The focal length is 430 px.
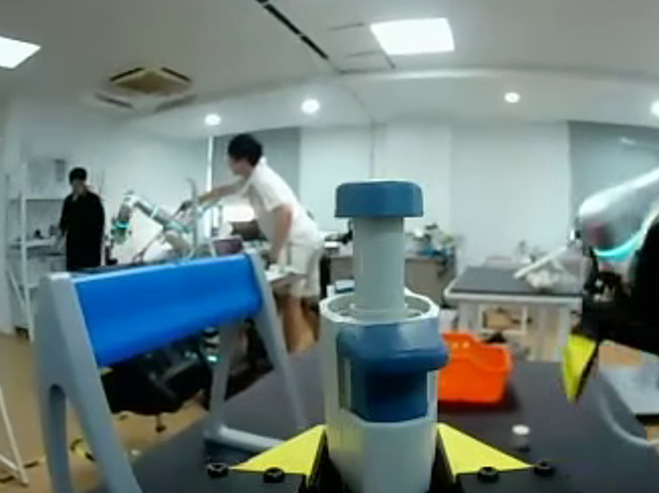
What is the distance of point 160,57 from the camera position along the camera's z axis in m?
3.406

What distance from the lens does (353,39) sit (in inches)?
131.16

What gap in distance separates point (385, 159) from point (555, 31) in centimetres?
310.5

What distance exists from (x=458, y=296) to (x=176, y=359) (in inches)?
50.51

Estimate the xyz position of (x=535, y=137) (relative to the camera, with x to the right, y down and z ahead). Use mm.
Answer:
(2646, -1465, 5020)

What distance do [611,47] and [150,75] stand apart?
14.022 feet

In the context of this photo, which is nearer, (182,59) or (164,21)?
(164,21)

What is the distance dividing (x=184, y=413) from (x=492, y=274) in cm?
208.3

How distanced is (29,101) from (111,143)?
1.372 metres

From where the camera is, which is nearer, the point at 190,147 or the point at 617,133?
the point at 617,133

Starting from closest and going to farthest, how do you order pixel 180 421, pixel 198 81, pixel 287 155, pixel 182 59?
pixel 180 421 → pixel 182 59 → pixel 198 81 → pixel 287 155

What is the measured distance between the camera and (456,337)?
80.8 cm

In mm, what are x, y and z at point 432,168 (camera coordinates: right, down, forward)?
(1327, -1038, 5427)

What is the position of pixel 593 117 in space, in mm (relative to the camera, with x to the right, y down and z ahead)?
(3306, -1715, 4543)

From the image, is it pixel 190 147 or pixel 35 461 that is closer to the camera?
pixel 35 461

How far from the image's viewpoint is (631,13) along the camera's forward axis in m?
2.144

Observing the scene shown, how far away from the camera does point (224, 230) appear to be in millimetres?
3517

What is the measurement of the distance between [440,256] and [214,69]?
2911mm

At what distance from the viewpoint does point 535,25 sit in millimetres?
2726

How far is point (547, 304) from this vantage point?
1794 mm

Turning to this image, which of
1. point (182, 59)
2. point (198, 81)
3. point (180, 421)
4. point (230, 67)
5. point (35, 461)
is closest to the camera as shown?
point (35, 461)

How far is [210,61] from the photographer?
12.021 feet

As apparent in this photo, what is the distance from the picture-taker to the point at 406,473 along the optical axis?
96 millimetres
